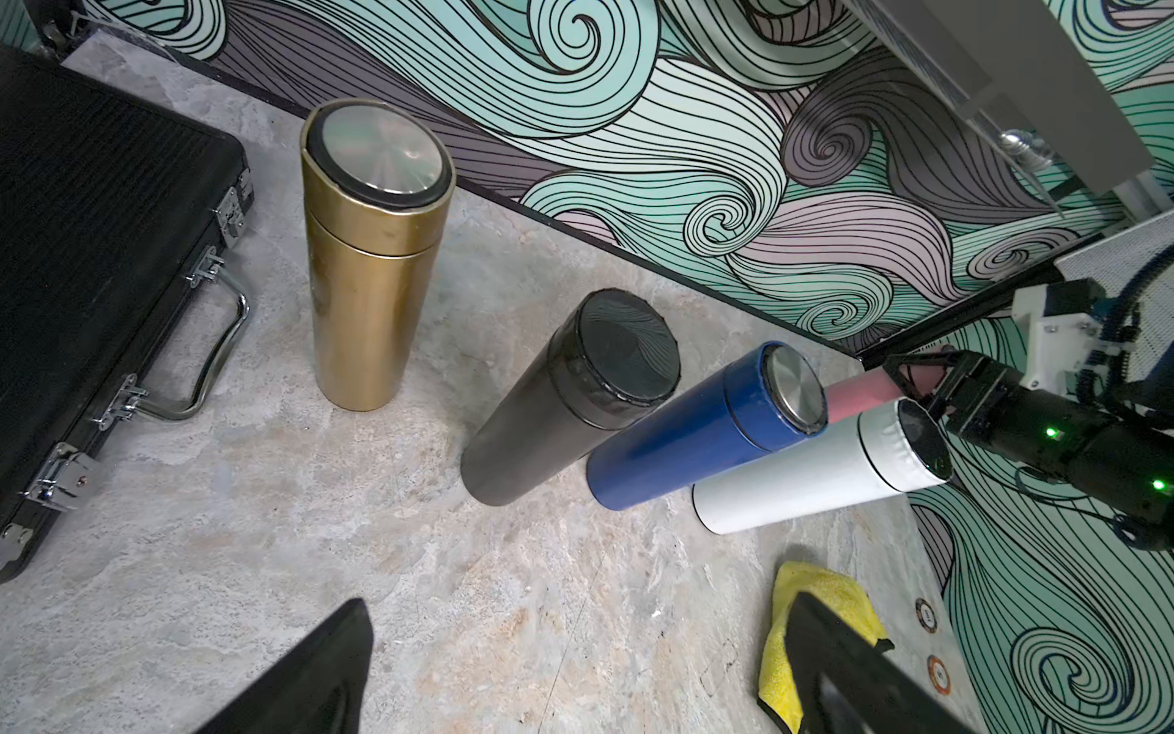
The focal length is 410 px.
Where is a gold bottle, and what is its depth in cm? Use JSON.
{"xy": [376, 164], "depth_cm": 17.9}
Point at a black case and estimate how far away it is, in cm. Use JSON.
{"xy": [120, 177], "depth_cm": 27.5}
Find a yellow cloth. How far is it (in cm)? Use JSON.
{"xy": [838, 589], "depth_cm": 43.9}
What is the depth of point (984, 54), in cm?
27.4
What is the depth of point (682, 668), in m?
0.384
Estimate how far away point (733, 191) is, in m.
0.557
